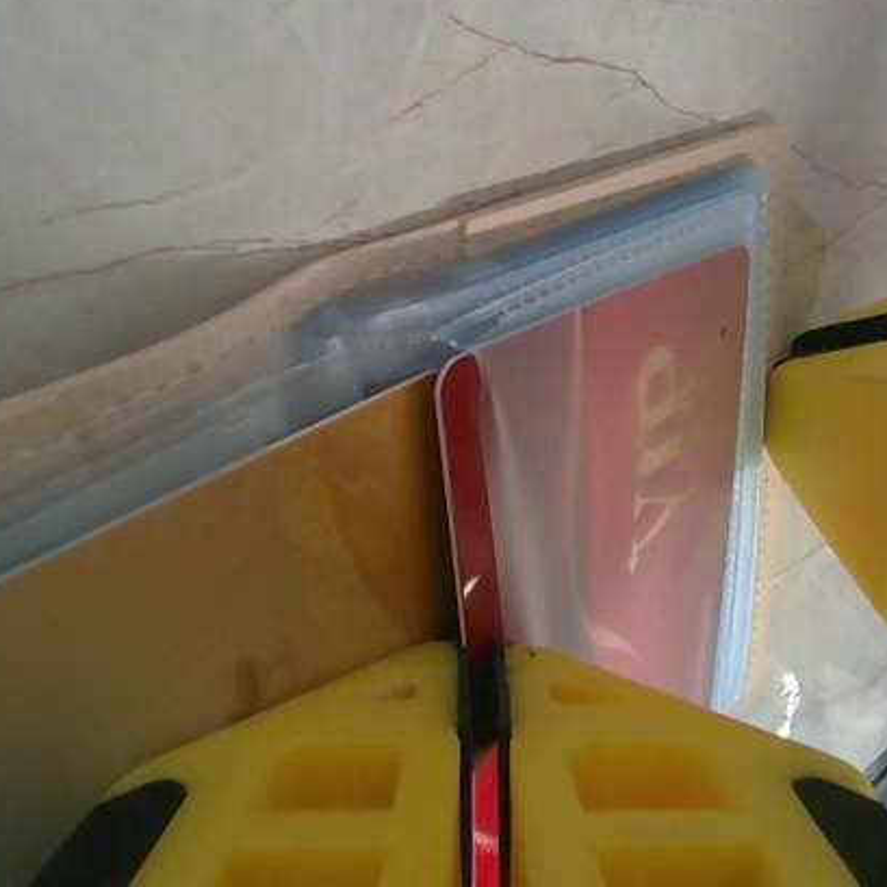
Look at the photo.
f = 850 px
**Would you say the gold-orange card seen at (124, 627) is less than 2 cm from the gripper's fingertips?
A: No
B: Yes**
A: No

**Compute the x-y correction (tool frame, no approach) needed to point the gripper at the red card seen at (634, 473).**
1.9 cm right, 1.2 cm up

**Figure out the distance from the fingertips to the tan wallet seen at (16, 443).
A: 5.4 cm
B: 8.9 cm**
A: 5.4 cm

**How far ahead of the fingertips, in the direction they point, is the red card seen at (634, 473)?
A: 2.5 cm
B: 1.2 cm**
A: 2.5 cm

